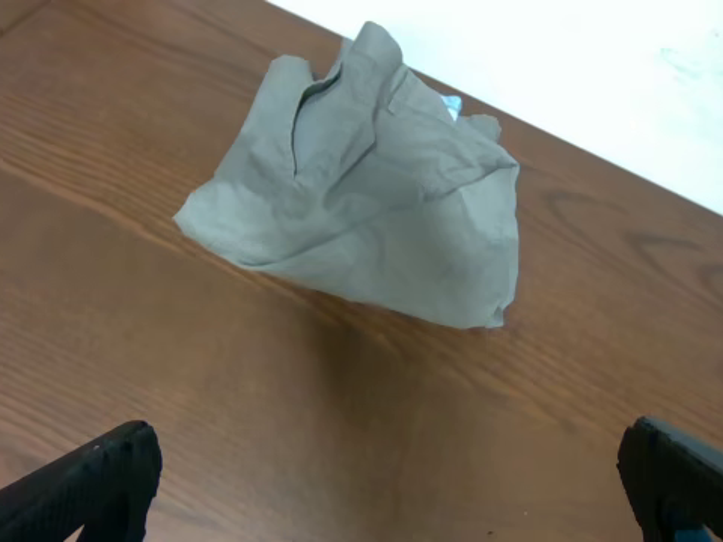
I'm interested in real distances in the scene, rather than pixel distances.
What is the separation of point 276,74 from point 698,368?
54.1cm

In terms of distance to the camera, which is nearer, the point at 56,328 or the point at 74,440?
the point at 74,440

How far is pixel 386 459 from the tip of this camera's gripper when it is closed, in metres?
0.335

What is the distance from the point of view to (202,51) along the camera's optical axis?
0.574 m

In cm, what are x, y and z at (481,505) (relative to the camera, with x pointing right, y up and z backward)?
(10.0, -19.6, -40.1)

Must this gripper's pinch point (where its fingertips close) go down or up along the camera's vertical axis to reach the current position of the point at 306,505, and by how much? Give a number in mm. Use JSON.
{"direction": "down", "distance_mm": 149}

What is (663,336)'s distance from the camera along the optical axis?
0.502m

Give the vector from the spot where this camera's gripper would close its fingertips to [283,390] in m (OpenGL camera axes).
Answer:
(-0.070, -0.067, -0.323)

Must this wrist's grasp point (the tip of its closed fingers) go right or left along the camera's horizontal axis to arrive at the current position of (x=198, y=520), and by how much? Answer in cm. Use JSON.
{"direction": "left", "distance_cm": 12.6}

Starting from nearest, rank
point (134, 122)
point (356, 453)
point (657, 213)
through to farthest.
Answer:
point (356, 453), point (134, 122), point (657, 213)

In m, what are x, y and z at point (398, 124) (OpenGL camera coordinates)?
(0.039, 0.153, -0.509)

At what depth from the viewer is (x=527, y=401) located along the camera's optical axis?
1.467 feet

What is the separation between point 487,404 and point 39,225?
0.432 metres

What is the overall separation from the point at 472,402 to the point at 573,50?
0.389 metres

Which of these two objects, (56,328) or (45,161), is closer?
(56,328)

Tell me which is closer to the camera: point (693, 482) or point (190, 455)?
point (693, 482)

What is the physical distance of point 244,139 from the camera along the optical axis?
1.629ft

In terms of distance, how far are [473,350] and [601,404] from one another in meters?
0.136

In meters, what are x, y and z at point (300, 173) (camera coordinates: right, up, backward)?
(-0.056, 0.091, -0.461)

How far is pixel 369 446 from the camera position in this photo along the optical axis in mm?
409

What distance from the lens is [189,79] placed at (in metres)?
0.552

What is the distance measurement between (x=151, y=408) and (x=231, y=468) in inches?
3.14

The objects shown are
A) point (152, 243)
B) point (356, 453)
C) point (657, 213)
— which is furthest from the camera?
point (657, 213)

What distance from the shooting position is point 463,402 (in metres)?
0.437

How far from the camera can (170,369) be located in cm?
41.3

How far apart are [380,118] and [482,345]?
0.826ft

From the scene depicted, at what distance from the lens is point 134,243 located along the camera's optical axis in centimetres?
45.7
